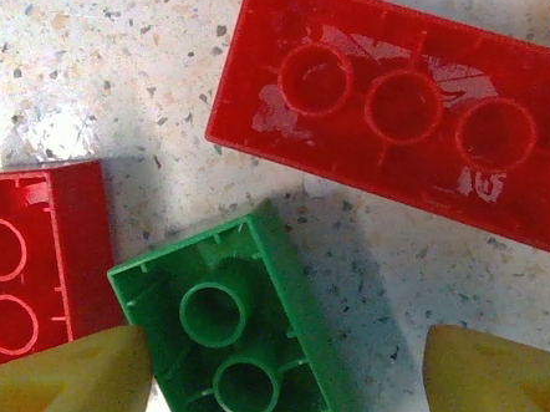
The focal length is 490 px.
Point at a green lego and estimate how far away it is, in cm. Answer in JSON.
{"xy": [259, 391], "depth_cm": 9.9}
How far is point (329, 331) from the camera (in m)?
0.11
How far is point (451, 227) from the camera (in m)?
0.10
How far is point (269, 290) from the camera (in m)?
0.10
